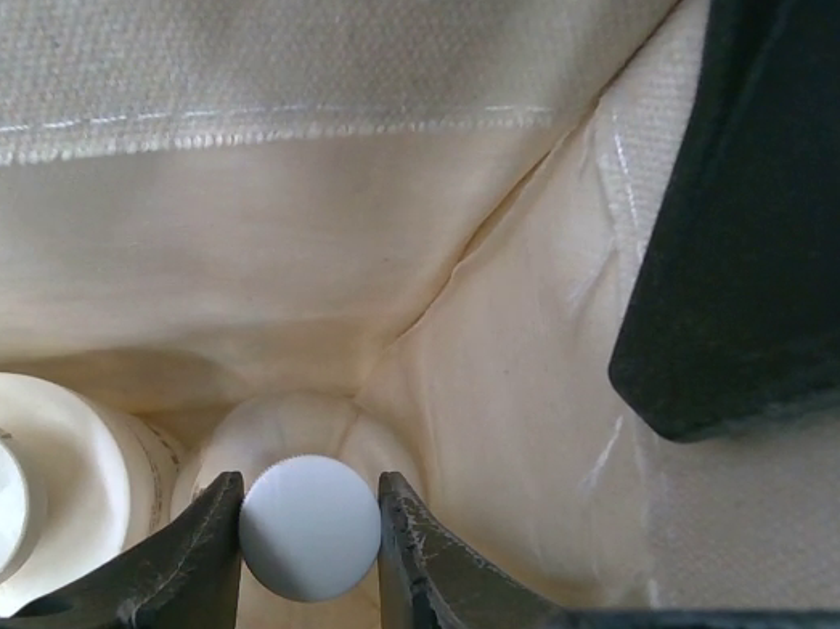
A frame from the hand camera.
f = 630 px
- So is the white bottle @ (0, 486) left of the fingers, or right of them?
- left
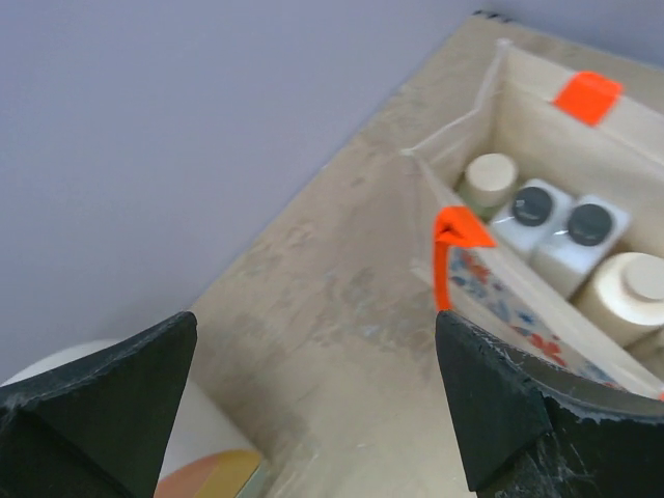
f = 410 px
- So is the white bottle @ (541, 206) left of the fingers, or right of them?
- right
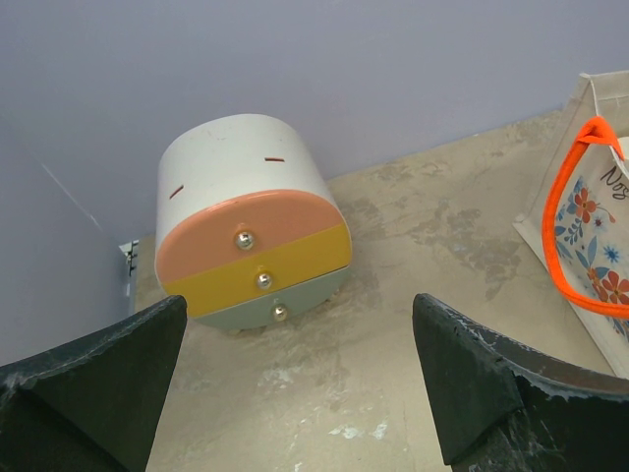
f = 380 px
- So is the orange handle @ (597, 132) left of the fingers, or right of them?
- right
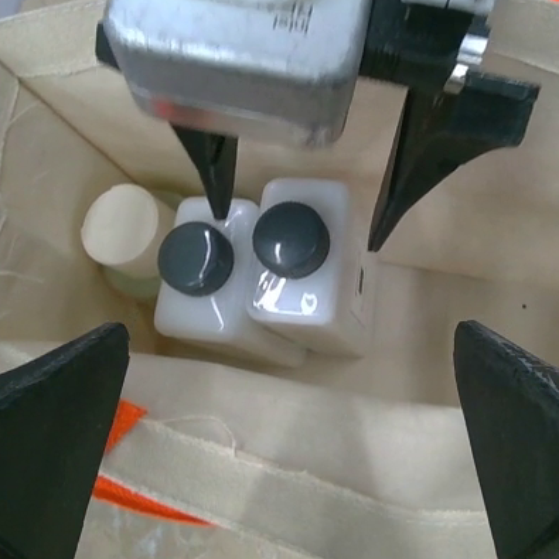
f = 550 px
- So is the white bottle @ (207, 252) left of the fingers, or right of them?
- left
